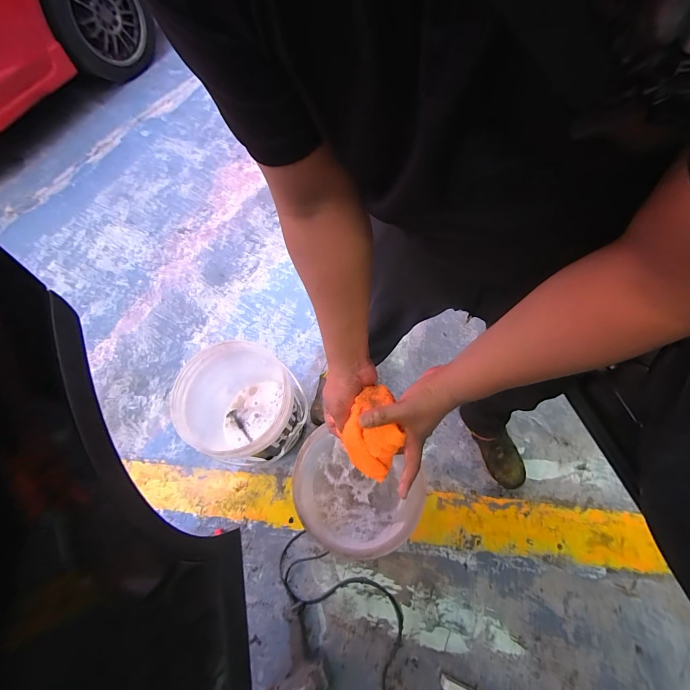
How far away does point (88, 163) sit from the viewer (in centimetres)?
189.7

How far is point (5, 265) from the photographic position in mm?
330

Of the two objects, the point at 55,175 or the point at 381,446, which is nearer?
the point at 381,446

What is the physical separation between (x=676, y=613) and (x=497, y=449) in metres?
0.601

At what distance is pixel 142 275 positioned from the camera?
4.933 feet

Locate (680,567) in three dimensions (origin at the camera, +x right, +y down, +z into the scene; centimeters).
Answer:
(51.0, 33.9, 50.6)

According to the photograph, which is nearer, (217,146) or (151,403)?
(151,403)

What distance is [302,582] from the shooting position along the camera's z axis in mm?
959

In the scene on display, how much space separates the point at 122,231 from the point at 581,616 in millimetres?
2291

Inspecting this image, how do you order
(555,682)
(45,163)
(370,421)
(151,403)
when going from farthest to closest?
(45,163), (151,403), (555,682), (370,421)

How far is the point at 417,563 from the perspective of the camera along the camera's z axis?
3.209ft

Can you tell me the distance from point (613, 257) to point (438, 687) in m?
1.112

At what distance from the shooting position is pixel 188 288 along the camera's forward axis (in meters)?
1.448

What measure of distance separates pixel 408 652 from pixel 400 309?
91.7 cm

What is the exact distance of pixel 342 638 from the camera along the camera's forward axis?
898mm

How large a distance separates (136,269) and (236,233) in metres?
0.485

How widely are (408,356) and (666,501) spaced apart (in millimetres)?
827

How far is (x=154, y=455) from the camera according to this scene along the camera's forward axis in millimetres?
1139

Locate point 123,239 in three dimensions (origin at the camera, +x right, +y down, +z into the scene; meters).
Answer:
(-1.084, -0.515, 1.612)

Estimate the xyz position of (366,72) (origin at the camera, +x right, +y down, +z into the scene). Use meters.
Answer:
(0.013, -0.164, 0.203)

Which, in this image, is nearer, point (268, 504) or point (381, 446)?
point (381, 446)

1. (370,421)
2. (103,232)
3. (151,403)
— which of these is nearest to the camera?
(370,421)

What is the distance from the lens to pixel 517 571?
0.952 m
